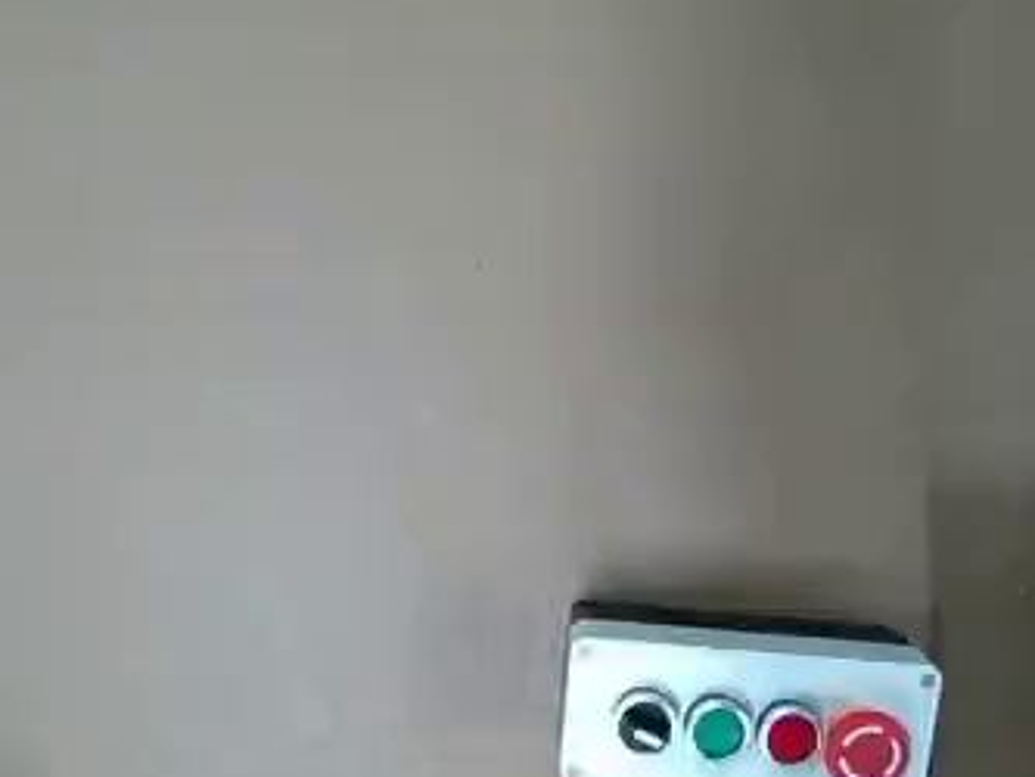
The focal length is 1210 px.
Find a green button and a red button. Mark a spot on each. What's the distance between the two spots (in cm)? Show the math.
Green button: pixel (716, 728), depth ≈ 54.3 cm
Red button: pixel (868, 750), depth ≈ 53.6 cm
Offset in the image plane ≈ 6.7 cm
Depth offset = 54.3 − 53.6 = 0.7 cm
Straight-line distance = √(offset in the image plane² + depth offset²) = √(6.7² + 0.7²) = 6.7 cm
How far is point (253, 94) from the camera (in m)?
0.560
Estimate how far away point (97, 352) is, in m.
0.583
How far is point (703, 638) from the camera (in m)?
0.560
